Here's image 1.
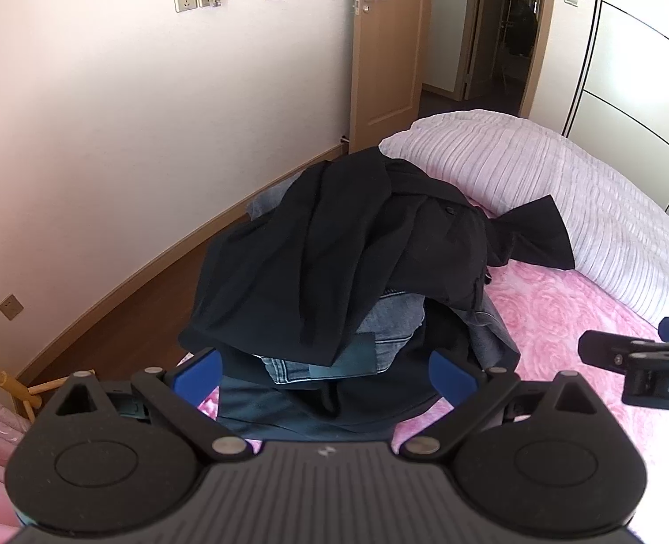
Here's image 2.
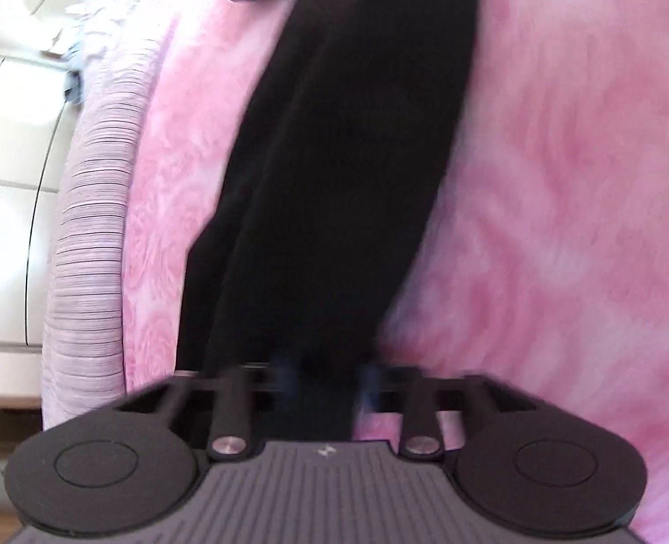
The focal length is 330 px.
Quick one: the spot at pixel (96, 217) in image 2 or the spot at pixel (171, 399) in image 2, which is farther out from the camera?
Of the spot at pixel (171, 399) in image 2 and the spot at pixel (96, 217) in image 2, the more distant from the viewpoint is the spot at pixel (96, 217) in image 2.
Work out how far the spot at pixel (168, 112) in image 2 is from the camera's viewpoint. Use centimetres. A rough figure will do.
The image puts the spot at pixel (168, 112) in image 2 at a depth of 37 cm.
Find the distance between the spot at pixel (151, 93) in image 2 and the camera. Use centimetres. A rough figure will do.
The distance between the lens and the spot at pixel (151, 93) in image 2 is 46 cm.
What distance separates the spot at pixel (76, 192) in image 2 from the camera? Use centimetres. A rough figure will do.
From the look of it, the spot at pixel (76, 192) in image 2 is 40 cm from the camera.
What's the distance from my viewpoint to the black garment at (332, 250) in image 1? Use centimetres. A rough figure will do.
The z-distance from the camera to the black garment at (332, 250) in image 1 is 34 cm.
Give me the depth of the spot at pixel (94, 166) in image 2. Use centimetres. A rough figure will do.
Measured from the camera, the spot at pixel (94, 166) in image 2 is 41 cm away.
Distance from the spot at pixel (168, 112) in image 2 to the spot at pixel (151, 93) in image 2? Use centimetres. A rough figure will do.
A string stretched from the spot at pixel (151, 93) in image 2 to the spot at pixel (168, 112) in image 2 would measure 17 cm.
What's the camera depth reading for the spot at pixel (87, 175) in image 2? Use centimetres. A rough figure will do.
From the lens, the spot at pixel (87, 175) in image 2 is about 40 cm away.
